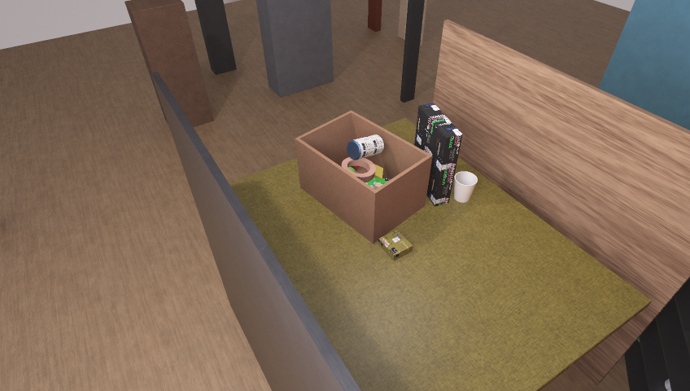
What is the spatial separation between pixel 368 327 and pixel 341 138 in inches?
28.44

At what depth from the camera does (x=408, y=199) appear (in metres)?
1.410

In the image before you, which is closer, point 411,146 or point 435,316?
point 435,316

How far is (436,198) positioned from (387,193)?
0.271m

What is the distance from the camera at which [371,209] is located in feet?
4.275

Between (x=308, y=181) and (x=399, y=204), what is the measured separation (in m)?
0.344

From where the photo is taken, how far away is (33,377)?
182.1 centimetres

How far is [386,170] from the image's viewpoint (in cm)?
157.7

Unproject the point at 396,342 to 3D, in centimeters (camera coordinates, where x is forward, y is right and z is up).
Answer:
(113.9, 13.6, -38.8)

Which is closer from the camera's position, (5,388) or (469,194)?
(469,194)

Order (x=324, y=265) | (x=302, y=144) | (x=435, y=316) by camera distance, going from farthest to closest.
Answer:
(x=302, y=144) > (x=324, y=265) > (x=435, y=316)

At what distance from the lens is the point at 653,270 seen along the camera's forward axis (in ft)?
4.468

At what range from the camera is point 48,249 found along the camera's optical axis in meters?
2.347

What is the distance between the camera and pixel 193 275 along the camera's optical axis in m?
2.201

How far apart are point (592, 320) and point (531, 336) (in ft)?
0.608

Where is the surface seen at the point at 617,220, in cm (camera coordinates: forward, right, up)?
(140.5, 88.9, -8.1)

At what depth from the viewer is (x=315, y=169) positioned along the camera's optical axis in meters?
1.448

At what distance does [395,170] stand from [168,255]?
4.647 feet

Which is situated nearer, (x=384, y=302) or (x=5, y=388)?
(x=384, y=302)

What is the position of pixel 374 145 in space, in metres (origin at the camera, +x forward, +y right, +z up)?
(1.435, 0.099, 0.166)

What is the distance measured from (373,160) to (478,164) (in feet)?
1.820

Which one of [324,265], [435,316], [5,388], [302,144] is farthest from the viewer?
[5,388]

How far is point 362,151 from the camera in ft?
4.581
